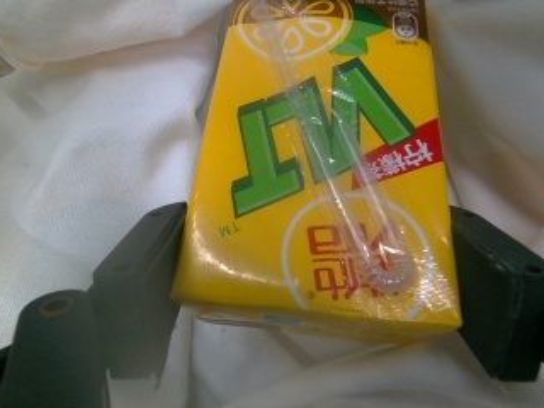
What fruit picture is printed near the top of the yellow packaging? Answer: A citrus slice with green leaves
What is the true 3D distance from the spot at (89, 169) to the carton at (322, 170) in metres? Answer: It comes to 0.104 m.
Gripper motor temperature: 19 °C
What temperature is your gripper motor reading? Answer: 19 °C
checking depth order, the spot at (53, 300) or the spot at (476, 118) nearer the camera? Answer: The spot at (53, 300), by the look of it.
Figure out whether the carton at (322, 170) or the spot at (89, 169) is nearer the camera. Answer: It's the carton at (322, 170).
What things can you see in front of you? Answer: I can see a yellow drink carton with a clear straw, white fabric, and dark gripper fingers.
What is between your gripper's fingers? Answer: A yellow drink carton
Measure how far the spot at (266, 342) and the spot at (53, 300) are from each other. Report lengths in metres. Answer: I get 0.085 m.
